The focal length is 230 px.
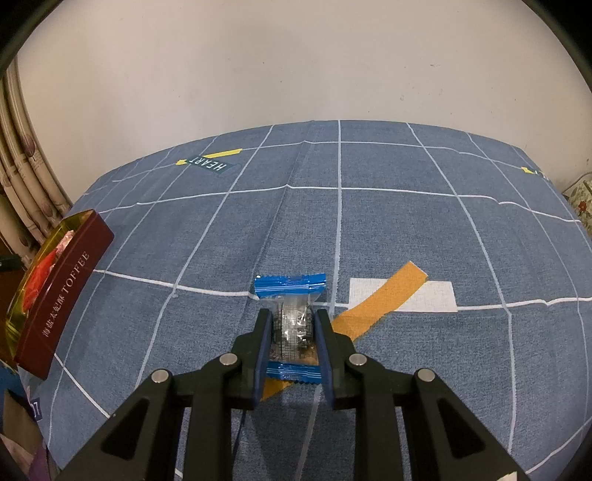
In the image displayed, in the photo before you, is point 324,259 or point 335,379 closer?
point 335,379

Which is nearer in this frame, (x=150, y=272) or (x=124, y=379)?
(x=124, y=379)

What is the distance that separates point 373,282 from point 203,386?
11.7 centimetres

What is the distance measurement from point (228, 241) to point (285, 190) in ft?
0.27

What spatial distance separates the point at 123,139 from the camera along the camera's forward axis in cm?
44.9

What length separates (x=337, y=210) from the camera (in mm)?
194

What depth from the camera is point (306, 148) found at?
291 millimetres

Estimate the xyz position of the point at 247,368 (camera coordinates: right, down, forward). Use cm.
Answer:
(-1.6, 4.0, 7.3)

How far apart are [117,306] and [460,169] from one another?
41.2 cm

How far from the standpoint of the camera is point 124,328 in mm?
147

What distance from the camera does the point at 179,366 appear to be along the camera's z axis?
12.2 cm

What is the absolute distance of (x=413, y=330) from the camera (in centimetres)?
11.5

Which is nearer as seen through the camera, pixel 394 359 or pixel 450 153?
pixel 394 359

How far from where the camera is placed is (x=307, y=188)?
22.3 cm

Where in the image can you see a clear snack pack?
(292,325)

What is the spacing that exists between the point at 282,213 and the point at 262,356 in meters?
0.14

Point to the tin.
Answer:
(66,284)

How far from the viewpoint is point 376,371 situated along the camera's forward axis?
69mm

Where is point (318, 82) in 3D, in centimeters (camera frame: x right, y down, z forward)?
(4.6, -30.5, 31.2)
